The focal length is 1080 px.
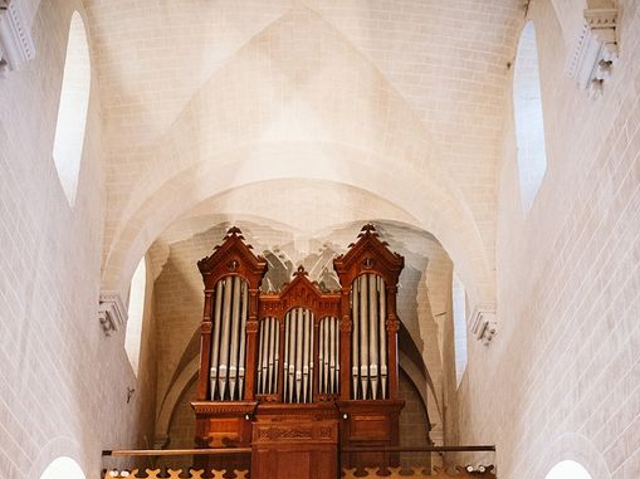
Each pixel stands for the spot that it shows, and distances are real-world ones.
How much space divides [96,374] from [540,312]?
5.22 m

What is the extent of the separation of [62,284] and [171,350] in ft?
23.3

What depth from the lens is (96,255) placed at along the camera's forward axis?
12.7 metres

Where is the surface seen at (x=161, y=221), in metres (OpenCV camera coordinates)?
(-2.06, -0.23, 13.98)

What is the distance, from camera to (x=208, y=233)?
1716 centimetres

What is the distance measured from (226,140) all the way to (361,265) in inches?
122

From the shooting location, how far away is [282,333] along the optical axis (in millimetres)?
15572

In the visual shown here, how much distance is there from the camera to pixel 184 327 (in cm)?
1782

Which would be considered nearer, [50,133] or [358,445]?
[50,133]

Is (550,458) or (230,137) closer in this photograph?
(550,458)

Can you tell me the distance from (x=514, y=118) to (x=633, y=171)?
484 centimetres

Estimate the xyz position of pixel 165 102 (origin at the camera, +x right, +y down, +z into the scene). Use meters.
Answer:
(-1.89, -1.68, 13.20)

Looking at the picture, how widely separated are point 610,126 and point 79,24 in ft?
20.7

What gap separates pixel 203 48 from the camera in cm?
1280

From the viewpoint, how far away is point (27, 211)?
9.57 metres

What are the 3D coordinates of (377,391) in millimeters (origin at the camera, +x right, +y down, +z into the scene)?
(796, 2094, 14881)

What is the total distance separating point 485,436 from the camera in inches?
506

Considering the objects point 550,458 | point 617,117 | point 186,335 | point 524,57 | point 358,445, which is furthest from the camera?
point 186,335

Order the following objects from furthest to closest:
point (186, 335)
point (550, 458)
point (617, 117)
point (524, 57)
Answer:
1. point (186, 335)
2. point (524, 57)
3. point (550, 458)
4. point (617, 117)

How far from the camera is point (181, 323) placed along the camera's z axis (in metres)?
17.8

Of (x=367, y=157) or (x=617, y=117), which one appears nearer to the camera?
(x=617, y=117)

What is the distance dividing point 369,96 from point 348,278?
11.1 feet

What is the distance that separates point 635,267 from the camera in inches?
289
